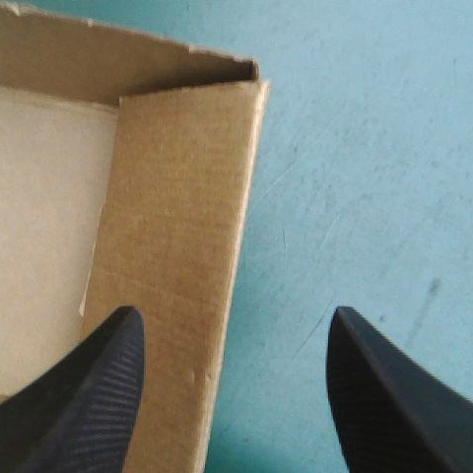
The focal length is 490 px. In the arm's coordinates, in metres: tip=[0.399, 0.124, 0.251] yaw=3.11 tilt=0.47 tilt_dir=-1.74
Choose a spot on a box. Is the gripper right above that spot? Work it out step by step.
Box: at (84, 147)
Where the gripper would land: (209, 297)
Offset right in the image ≈ -0.074 m
Offset up in the image ≈ 0.084 m
Image right, in the arm's axes = (cos(yaw), sin(yaw)) = (cos(3.11), sin(3.11)) = (-1.000, 0.032)
Image up, in the arm's axes = (-sin(yaw), cos(yaw)) = (-0.032, -1.000)
Move = offset right × image right + offset up × image up = -0.074 × (-1.000, 0.032) + 0.084 × (-0.032, -1.000) = (0.071, -0.086) m
Goal = tip + move = (0.399, 0.124) + (0.071, -0.086) = (0.470, 0.038) m
Distance to move = √(0.071² + (-0.086)²) = 0.112 m
Lined up (within 0.02 m)? 0.112 ≥ 0.02, so no
